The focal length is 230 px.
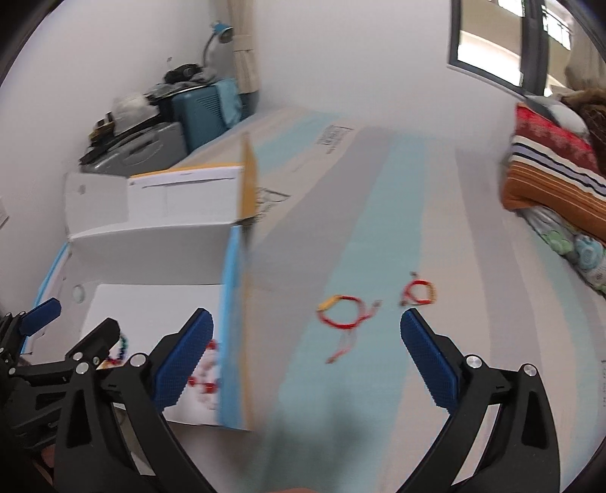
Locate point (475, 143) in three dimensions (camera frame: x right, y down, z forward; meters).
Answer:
(0.799, -0.499, 0.832)

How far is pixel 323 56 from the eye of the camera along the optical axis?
2.798ft

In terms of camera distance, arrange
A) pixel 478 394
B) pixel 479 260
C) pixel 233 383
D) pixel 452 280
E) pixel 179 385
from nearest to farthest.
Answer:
1. pixel 478 394
2. pixel 179 385
3. pixel 233 383
4. pixel 452 280
5. pixel 479 260

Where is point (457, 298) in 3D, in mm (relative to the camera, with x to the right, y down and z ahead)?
(262, 91, 347)

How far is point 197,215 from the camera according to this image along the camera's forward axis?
48.5 cm

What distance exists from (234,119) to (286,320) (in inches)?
43.03

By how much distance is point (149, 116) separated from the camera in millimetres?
653

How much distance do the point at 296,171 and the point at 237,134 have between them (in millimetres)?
406

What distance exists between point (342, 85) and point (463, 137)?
2.078 ft

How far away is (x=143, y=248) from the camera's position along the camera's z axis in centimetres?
28.5

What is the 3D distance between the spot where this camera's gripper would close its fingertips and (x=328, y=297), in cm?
22.2

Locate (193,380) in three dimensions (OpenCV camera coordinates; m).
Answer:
(-0.146, 0.168, 0.234)

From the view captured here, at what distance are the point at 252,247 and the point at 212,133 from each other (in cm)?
82.5

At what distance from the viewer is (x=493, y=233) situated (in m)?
0.504

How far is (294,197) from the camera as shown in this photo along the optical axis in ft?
1.849

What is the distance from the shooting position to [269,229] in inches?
18.30

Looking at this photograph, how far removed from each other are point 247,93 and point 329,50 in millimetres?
494

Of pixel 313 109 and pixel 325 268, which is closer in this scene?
pixel 325 268

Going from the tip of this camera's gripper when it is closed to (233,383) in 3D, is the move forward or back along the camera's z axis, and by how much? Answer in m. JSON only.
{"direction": "forward", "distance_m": 0.045}

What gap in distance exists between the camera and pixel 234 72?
3.053ft

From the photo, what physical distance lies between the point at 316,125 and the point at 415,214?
0.655 meters

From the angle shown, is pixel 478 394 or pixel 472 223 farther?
pixel 472 223

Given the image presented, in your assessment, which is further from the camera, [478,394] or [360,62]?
[360,62]

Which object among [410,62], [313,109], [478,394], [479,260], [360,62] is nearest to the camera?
[478,394]

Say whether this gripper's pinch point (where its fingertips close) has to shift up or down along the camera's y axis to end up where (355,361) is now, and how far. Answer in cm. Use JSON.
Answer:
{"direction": "down", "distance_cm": 11.1}

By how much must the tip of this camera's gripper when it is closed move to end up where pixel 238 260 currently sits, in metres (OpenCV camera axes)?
(-0.086, -0.020, 0.138)

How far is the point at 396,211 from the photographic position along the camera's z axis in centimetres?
53.9
